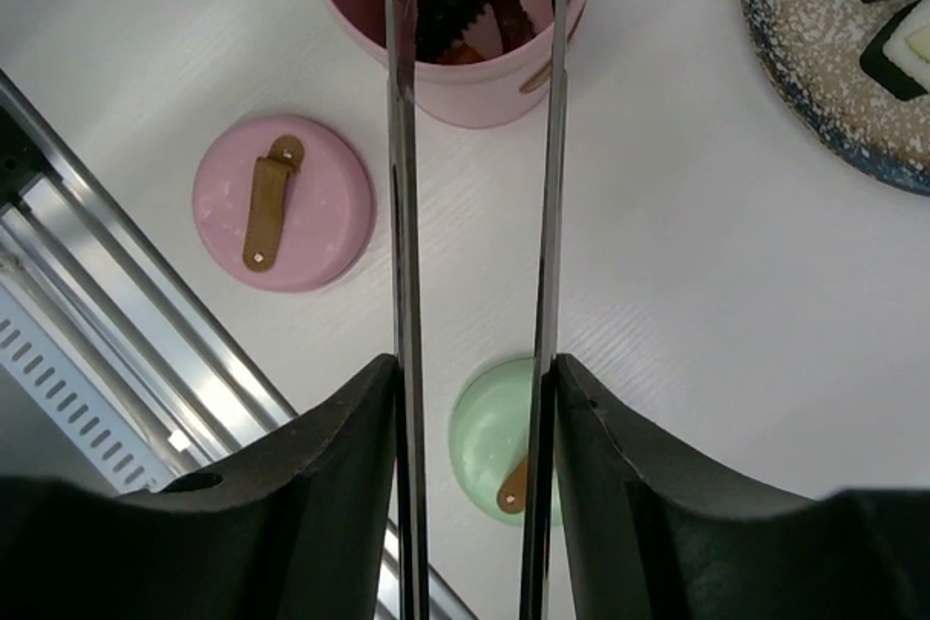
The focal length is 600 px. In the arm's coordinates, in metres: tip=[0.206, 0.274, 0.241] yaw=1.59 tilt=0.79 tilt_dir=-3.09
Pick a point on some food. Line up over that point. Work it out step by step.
Food: pixel (927, 40)
Where the gripper would land: (492, 283)
Gap right in the image ≈ 0.233 m
Gap up in the image ≈ 0.136 m
Image right, in the arm's axes = (cos(yaw), sin(yaw)) = (cos(1.59), sin(1.59)) = (-0.019, 1.000)
Image up, in the arm's axes = (-sin(yaw), cos(yaw)) = (-1.000, -0.019)
Move = gap right × image right + gap up × image up = 0.233 × (-0.019, 1.000) + 0.136 × (-1.000, -0.019) = (-0.140, 0.230) m
Goal = tip + move = (0.206, 0.274) + (-0.140, 0.230) = (0.066, 0.504) m
Distance to move = √((-0.140)² + 0.230²) = 0.269 m
Lined up already (within 0.02 m)? 0.269 ≥ 0.02, so no
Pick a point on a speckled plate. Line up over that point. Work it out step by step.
Speckled plate: pixel (808, 20)
Where the gripper would land: (492, 283)
Gap right in the image ≈ 0.180 m
Gap up in the image ≈ 0.155 m
Image right, in the arm's axes = (cos(yaw), sin(yaw)) = (cos(1.59), sin(1.59)) = (-0.019, 1.000)
Image up, in the arm's axes = (-sin(yaw), cos(yaw)) = (-1.000, -0.019)
Move = gap right × image right + gap up × image up = 0.180 × (-0.019, 1.000) + 0.155 × (-1.000, -0.019) = (-0.158, 0.177) m
Goal = tip + move = (0.206, 0.274) + (-0.158, 0.177) = (0.048, 0.451) m
Distance to move = √((-0.158)² + 0.177²) = 0.237 m
Lined up already (within 0.02 m)? 0.237 ≥ 0.02, so no
